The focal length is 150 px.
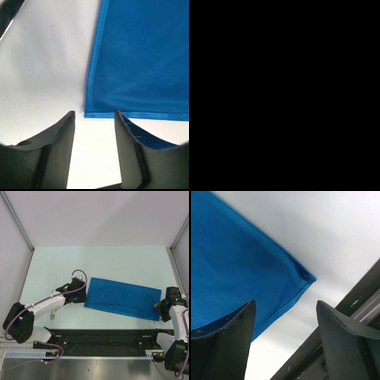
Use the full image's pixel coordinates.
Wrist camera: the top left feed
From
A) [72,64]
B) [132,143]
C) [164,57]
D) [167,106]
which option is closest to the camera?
[132,143]

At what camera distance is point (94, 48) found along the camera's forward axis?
17.9cm

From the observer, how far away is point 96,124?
0.21 meters

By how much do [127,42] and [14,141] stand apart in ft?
0.62

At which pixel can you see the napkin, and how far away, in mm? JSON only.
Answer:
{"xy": [158, 59], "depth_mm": 201}

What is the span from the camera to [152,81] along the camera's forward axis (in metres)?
0.21

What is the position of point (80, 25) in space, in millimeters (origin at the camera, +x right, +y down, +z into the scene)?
(-15, -76, 168)

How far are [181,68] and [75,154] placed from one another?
19.5cm

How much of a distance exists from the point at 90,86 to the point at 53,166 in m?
0.13

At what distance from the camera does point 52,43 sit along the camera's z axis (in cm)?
16.8

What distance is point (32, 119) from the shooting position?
0.19 meters

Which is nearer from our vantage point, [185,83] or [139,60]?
[139,60]

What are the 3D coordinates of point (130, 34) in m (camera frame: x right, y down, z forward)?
(0.044, -0.071, 0.183)

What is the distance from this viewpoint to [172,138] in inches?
10.11

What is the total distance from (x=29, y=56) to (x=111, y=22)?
9.9 cm

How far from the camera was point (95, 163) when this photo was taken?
23.8 centimetres

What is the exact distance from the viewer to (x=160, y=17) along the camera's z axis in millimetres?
183

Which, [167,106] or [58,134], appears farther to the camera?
[167,106]
